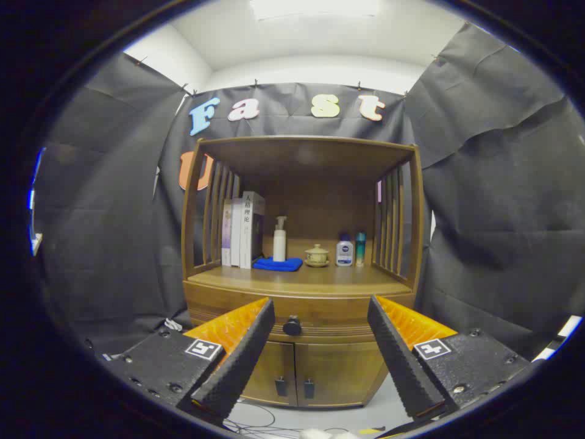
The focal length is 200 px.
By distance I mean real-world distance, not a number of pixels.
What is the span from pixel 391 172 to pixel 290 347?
61.3cm

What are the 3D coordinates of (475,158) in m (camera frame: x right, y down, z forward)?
(0.759, -0.315, 0.512)

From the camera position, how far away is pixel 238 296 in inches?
14.72

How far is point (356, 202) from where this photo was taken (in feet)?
2.323

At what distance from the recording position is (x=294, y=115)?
1235 millimetres

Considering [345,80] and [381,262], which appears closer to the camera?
[381,262]

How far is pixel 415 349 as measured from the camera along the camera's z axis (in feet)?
0.174

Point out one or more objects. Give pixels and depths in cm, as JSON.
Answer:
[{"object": "dark round drawer knob", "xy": [292, 325], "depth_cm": 31.5}, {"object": "countertop", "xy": [318, 279], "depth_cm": 48.8}, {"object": "blue cloth", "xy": [278, 264], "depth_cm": 58.3}]

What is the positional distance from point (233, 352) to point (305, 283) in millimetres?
400

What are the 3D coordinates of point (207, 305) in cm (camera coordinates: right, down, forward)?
(-20.4, 22.0, 37.9)

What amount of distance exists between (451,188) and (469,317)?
2.312ft

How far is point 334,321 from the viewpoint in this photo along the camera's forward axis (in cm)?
34.7

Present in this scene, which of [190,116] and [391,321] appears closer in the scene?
[391,321]

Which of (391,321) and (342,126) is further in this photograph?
(342,126)

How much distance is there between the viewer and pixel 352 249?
66.2 centimetres

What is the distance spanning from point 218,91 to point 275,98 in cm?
58.7

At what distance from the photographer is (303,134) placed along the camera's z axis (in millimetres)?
1205

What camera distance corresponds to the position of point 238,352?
0.068 meters
